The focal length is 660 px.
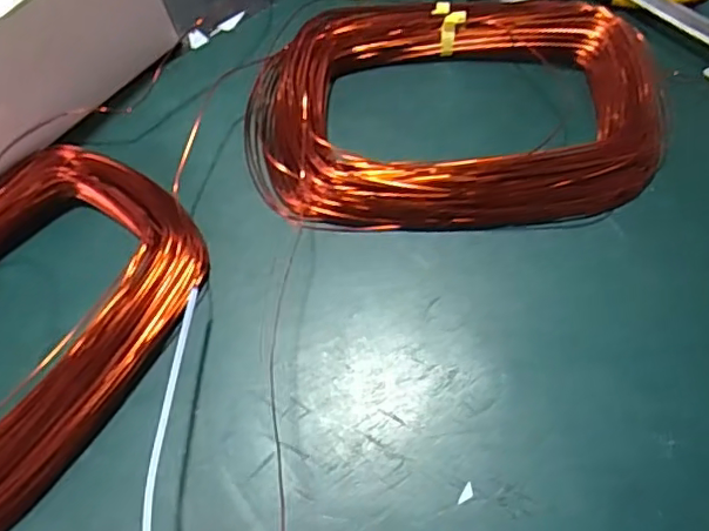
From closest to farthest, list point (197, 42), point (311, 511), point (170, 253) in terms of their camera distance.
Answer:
point (311, 511) → point (170, 253) → point (197, 42)

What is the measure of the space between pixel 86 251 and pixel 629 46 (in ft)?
0.89

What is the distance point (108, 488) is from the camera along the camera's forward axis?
0.871 ft

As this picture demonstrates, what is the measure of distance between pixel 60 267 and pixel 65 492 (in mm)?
103

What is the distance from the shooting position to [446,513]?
0.25m

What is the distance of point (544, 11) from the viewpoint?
32.5 centimetres

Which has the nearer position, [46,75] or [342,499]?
[342,499]

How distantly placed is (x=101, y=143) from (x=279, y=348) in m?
0.14

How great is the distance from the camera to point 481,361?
0.28 metres

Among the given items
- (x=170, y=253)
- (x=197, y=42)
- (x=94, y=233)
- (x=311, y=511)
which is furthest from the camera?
(x=197, y=42)

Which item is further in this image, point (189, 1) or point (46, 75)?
point (189, 1)

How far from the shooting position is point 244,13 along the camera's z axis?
0.36 meters

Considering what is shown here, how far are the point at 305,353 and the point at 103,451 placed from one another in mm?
92

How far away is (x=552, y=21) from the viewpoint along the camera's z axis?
32.0 centimetres

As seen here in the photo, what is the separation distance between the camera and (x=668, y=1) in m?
0.33

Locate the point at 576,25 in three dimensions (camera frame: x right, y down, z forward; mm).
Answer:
(107, -115, 315)

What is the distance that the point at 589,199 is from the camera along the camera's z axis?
0.966ft

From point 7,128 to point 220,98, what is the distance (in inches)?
3.95

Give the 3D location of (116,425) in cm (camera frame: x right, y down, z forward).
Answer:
(-10.0, 6.7, 27.5)

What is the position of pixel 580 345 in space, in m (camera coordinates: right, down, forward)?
(0.101, 0.036, 0.292)

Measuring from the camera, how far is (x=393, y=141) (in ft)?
1.08

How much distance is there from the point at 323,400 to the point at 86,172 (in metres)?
0.15
